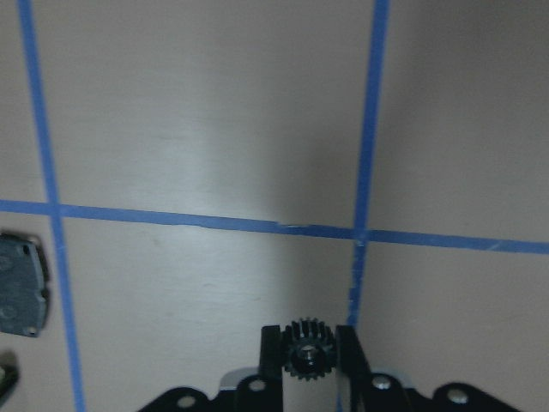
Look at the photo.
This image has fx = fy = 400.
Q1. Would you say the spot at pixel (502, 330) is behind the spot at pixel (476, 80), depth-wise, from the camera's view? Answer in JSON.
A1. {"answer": true}

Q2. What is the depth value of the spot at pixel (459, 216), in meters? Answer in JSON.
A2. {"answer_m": 0.30}

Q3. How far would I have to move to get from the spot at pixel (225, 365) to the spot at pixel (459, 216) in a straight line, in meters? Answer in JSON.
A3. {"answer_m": 0.23}

